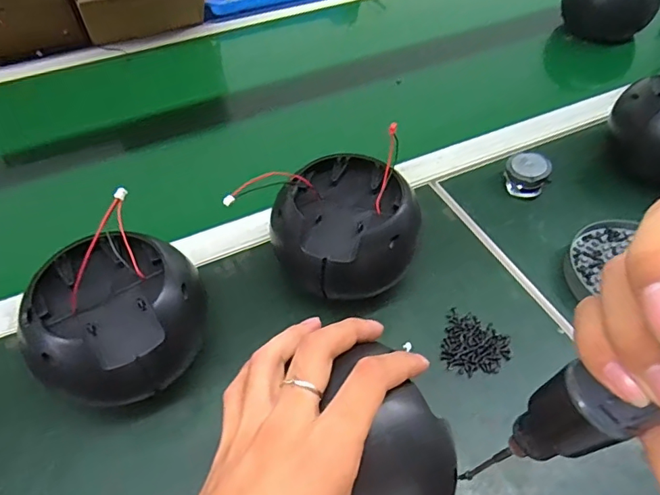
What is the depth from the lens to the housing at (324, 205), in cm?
43.1
